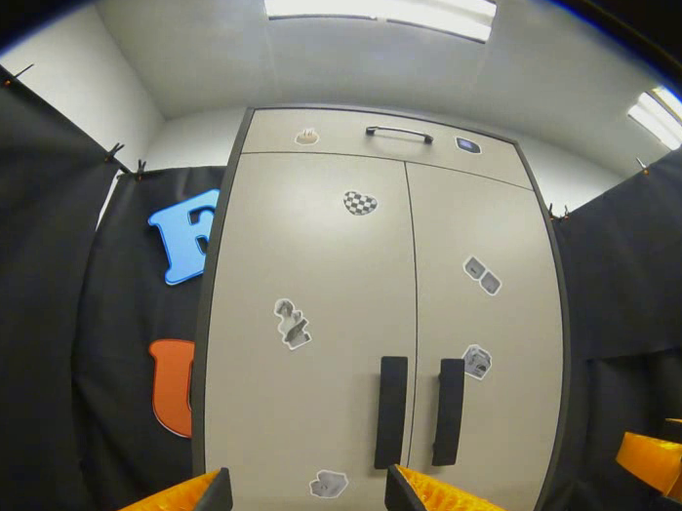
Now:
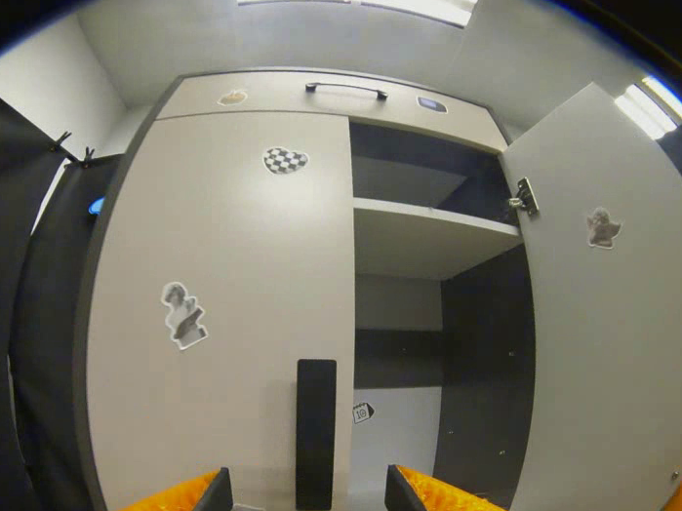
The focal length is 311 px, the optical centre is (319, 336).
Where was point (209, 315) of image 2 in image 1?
[311, 324]
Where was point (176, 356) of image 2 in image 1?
[287, 355]
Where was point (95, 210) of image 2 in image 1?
[155, 222]
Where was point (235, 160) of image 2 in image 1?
[321, 200]
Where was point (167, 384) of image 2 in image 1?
[278, 377]
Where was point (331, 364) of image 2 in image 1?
[404, 360]
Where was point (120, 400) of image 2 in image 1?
[235, 390]
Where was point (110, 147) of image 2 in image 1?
[159, 160]
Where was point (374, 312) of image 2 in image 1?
hidden
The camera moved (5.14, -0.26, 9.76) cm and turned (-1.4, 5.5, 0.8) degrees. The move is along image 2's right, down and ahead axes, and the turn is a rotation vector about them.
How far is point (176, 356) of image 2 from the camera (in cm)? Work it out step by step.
Same point in image 1: (287, 355)
Lens distortion: too large to triangulate
Estimated depth: about 24.4 cm
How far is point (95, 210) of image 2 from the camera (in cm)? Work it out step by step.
Same point in image 1: (155, 222)
Lens distortion: too large to triangulate
Estimated depth: about 66.0 cm
